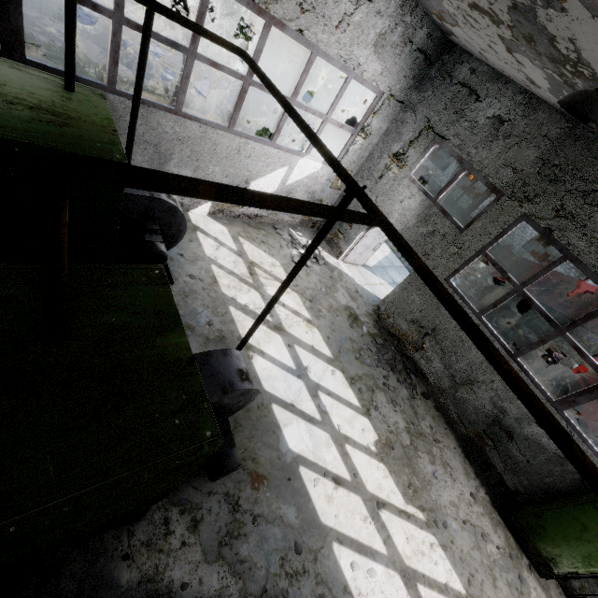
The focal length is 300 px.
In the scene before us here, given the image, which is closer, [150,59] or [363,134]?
[363,134]

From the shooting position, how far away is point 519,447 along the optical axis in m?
7.64

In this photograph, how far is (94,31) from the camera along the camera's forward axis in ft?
45.6

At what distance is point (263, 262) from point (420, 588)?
8.22m

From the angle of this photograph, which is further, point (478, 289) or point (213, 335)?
point (478, 289)

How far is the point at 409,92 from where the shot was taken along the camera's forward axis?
9102mm

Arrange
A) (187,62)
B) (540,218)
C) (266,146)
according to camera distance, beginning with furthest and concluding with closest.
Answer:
(266,146) > (540,218) > (187,62)

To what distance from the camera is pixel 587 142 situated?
636 cm

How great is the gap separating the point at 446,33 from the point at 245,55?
20.5 ft

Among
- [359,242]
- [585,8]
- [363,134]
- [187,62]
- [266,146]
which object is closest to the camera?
[585,8]

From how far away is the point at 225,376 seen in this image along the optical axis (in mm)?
4090

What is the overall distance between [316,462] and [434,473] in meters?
3.46

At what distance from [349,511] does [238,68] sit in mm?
28190

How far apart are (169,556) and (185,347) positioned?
3.40 m

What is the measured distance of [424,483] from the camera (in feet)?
23.3

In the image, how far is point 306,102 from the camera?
27.5 meters

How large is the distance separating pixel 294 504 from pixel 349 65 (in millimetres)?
9942

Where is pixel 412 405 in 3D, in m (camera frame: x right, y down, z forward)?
(3.27, 3.08, 8.60)

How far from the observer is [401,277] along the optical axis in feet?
45.8

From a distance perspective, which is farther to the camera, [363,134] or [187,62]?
[363,134]

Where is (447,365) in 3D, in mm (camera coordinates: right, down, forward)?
(4392, 1981, 8867)

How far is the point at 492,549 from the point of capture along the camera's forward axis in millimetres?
6898

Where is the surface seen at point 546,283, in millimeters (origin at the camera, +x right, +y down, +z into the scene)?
(11249, -702, 13609)
